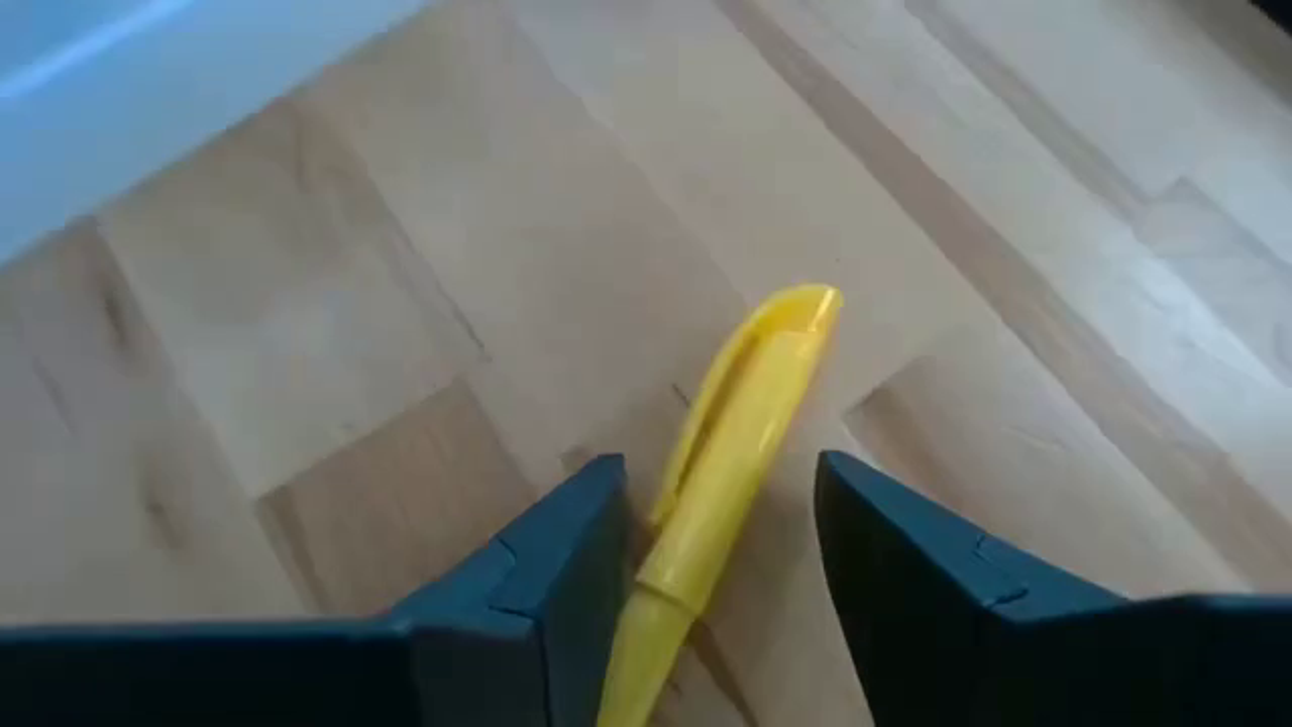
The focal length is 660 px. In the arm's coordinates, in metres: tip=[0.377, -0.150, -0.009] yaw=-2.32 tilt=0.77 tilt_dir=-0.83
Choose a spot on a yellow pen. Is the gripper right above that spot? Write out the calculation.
Yellow pen: at (721, 463)
Where the gripper would land: (718, 477)
Gap right in the image: about 0.000 m
Gap up in the image: about 0.001 m
Image right, in the arm's axes = (cos(yaw), sin(yaw)) = (cos(-2.32), sin(-2.32)) = (-0.681, -0.732)
Image up, in the arm's axes = (-sin(yaw), cos(yaw)) = (0.732, -0.681)
Move = gap right * image right + gap up * image up = 0.000 * (-0.681, -0.732) + 0.001 * (0.732, -0.681) = (0.001, -0.001) m
Goal = tip + move = (0.377, -0.150) + (0.001, -0.001) = (0.378, -0.151) m
Distance to move = sqrt(0.001^2 + (-0.001)^2) = 0.001 m
Lined up (within 0.02 m)? 0.001 < 0.02, so yes
